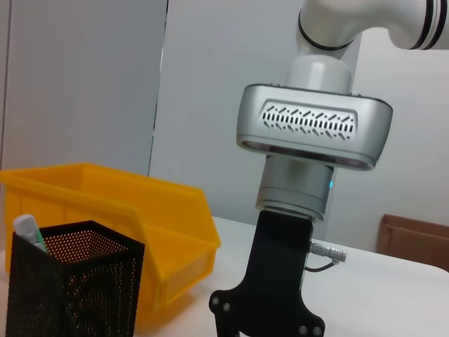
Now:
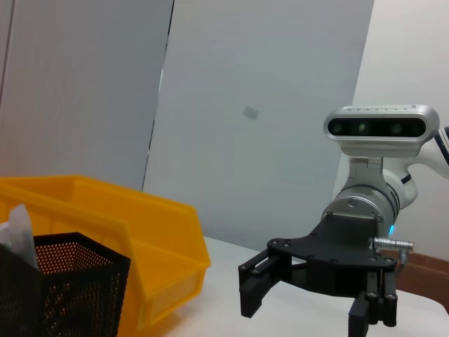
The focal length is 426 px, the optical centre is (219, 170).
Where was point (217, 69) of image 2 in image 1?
[217, 48]
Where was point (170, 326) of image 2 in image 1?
[184, 304]
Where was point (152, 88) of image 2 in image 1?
[153, 71]
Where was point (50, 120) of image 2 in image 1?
[55, 110]
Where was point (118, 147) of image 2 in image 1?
[123, 133]
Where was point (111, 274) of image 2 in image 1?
[126, 259]
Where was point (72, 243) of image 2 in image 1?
[87, 232]
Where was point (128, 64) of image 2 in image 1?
[128, 49]
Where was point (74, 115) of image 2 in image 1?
[77, 104]
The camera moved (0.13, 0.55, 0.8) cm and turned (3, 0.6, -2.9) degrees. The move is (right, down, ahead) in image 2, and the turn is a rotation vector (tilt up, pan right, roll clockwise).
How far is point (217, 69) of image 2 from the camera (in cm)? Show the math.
Match in image 1: (217, 48)
Lens distortion: small
Corrected for the turn = (217, 48) rotated by (-3, -0.6, 2.9) degrees = (218, 72)
Disparity in y = 72 - 69 = 3 px, too small to triangulate
Depth by eye ≈ 89.0 cm
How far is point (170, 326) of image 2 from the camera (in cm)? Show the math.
Match in image 1: (184, 304)
Lens distortion: small
Corrected for the turn = (184, 304) rotated by (-3, -0.6, 2.9) degrees = (171, 327)
Disparity in x = 171 - 170 = 1 px, too small to triangulate
Depth by eye ≈ 45.9 cm
